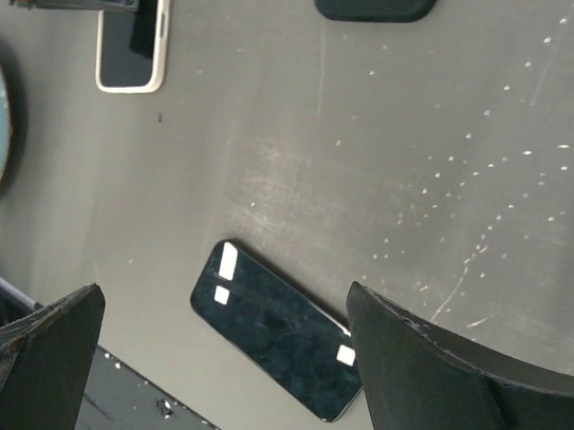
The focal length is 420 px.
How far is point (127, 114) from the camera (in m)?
0.38
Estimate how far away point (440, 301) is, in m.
0.25
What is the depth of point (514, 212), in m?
0.23
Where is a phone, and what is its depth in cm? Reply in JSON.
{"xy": [260, 313], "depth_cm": 31.4}
